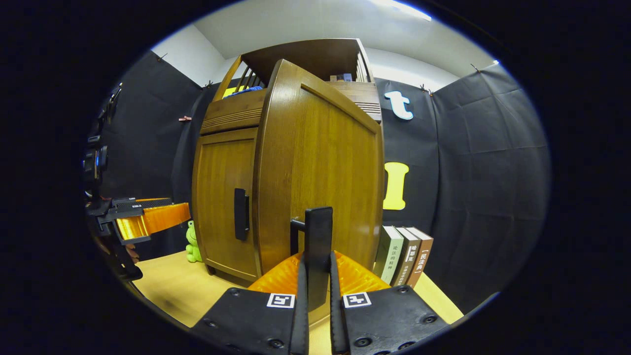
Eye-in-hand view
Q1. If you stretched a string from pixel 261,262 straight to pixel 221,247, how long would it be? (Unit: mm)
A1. Roughly 400mm in a straight line.

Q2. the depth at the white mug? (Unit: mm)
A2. I can't see the white mug here.

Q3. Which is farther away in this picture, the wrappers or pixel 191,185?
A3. The camera can't see the wrappers from here.

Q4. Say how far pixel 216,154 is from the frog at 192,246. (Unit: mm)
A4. ~504mm

